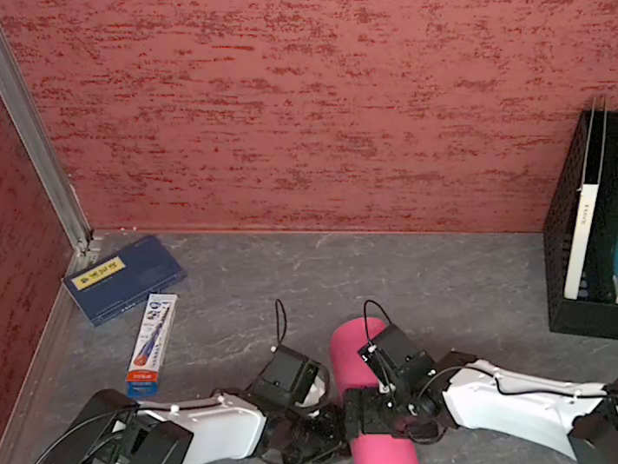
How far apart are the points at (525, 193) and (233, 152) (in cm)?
55.0
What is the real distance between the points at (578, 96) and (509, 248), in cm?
31.0
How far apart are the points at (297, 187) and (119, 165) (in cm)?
32.7
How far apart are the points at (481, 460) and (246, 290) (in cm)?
50.9
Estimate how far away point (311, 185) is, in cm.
116.9
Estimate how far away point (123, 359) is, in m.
1.043
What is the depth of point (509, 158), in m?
1.123
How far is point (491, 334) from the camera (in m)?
1.090
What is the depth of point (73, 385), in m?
1.024
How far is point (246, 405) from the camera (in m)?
0.695
